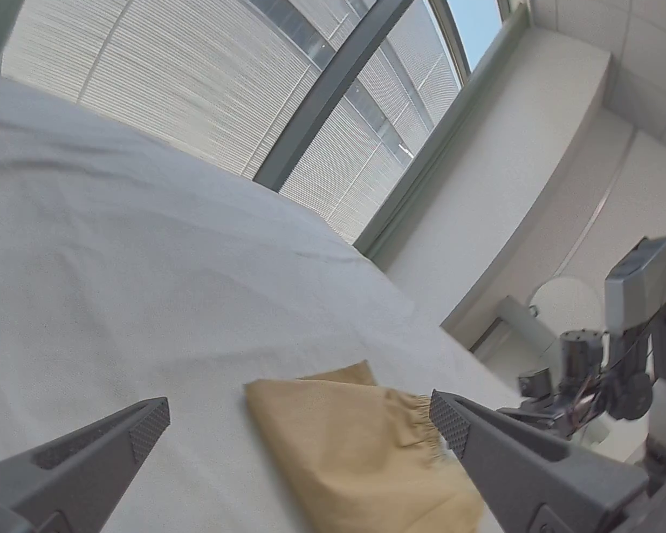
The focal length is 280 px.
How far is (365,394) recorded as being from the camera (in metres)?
0.293

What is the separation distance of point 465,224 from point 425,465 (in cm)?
194.4

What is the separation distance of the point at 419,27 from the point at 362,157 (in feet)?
3.179

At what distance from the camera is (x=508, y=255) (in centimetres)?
209.5

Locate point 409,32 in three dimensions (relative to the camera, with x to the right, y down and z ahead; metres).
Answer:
(0.527, -1.455, 1.420)

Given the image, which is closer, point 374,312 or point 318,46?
point 374,312

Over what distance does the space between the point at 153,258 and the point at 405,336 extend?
1.966 feet

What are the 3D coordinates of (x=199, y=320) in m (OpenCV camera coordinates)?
(-0.143, 0.059, 0.277)

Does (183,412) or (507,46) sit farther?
(507,46)

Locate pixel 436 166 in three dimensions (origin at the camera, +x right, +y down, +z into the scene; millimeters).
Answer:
(804, -756, 2034)

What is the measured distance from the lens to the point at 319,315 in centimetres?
48.8

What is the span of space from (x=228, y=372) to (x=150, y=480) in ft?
0.419

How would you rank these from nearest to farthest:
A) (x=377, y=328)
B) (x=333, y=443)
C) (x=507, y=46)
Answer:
(x=333, y=443)
(x=377, y=328)
(x=507, y=46)

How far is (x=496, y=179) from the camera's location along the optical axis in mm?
1854

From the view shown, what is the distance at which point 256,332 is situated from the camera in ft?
1.088

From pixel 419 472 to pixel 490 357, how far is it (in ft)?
8.289

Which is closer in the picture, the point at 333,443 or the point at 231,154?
the point at 333,443

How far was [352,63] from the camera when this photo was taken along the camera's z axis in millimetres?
1229

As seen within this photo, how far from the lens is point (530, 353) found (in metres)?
2.158

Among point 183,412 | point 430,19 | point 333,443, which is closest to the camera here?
point 183,412

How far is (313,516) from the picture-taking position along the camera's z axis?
165mm

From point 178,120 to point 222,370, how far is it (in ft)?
3.856

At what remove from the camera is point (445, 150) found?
2000 mm
